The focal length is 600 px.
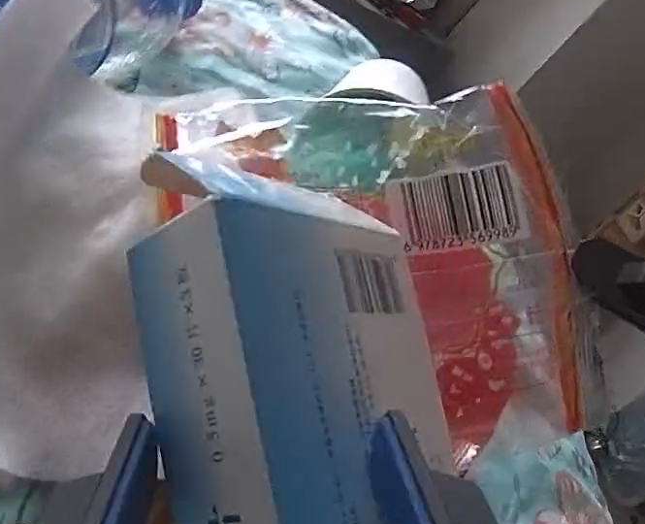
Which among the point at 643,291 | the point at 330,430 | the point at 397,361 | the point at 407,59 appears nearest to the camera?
the point at 330,430

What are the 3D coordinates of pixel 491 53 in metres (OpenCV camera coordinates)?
(0.457, -0.551, 1.480)

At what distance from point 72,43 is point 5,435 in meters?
0.119

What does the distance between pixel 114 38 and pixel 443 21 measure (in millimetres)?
1549

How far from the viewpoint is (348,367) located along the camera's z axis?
128 millimetres

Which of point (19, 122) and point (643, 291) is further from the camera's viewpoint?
point (643, 291)

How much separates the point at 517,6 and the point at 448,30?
0.750 ft

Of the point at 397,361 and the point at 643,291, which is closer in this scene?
the point at 397,361

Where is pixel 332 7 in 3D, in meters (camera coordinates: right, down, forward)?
(0.028, -0.494, 1.088)

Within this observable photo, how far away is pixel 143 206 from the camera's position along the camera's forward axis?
0.180 metres

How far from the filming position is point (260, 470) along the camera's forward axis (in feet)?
0.332

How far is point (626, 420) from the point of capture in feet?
4.994

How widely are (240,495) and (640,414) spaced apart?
1707 millimetres

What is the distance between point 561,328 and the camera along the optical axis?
218mm

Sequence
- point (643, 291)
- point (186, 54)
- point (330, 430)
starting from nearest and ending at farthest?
1. point (330, 430)
2. point (643, 291)
3. point (186, 54)

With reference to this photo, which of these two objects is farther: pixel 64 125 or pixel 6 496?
pixel 64 125

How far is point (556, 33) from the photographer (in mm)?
1334

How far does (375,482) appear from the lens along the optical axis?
11.3 centimetres

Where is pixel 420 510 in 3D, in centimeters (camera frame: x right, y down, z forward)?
(1.7, 4.0, 9.0)

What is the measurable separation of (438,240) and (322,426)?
11.4 centimetres

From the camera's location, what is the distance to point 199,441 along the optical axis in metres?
0.109

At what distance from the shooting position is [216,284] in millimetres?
111

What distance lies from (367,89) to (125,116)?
0.132m
